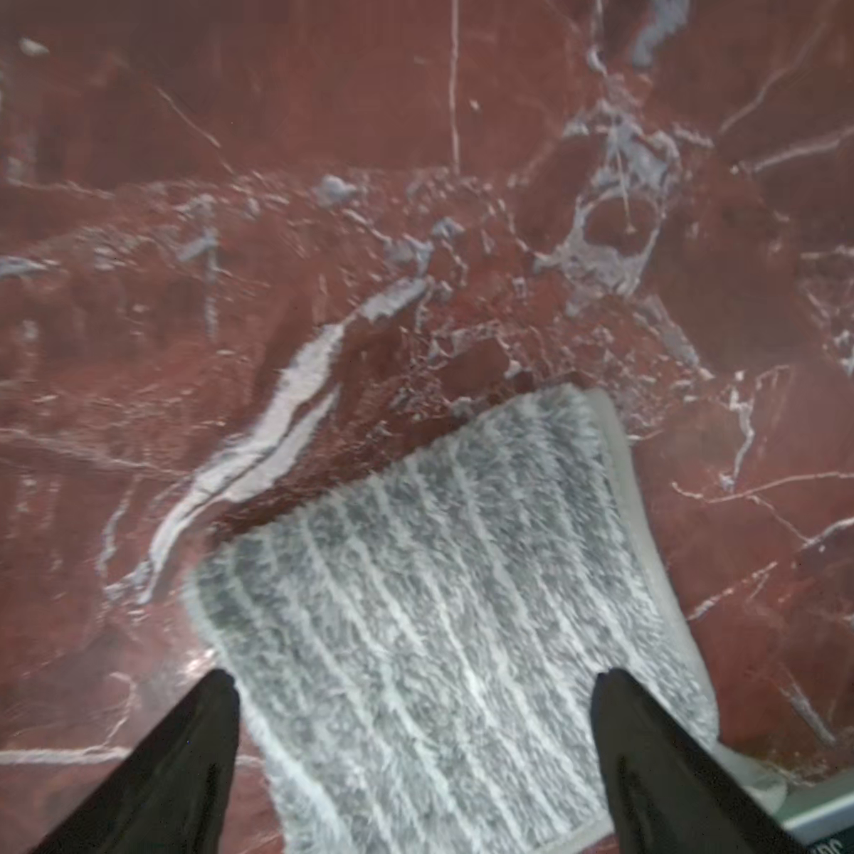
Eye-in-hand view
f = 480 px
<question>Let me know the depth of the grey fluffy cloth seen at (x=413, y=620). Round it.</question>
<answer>~14 centimetres</answer>
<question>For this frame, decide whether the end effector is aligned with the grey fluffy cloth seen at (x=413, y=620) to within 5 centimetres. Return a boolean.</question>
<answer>True</answer>
